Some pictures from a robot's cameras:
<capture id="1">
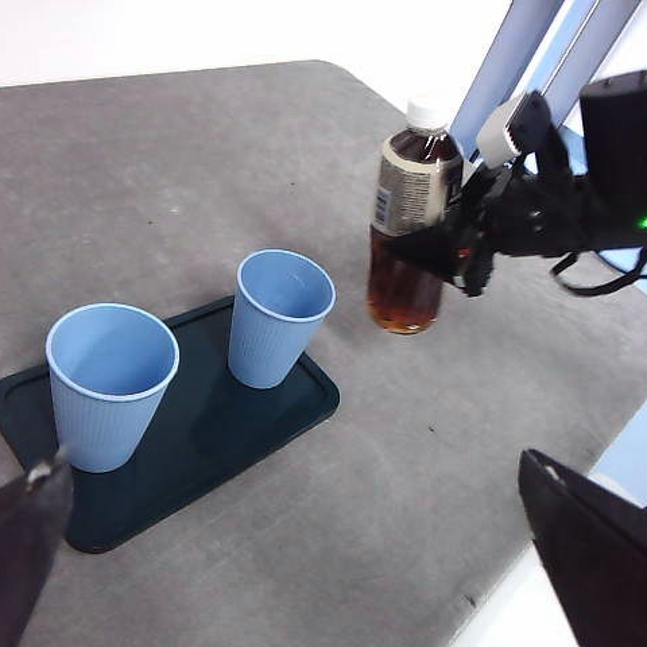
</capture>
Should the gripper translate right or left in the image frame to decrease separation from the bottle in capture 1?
Right.
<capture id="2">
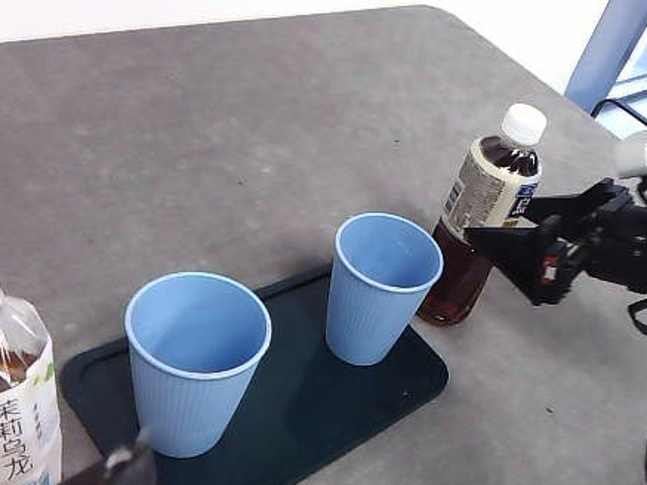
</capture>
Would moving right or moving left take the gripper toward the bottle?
Right.
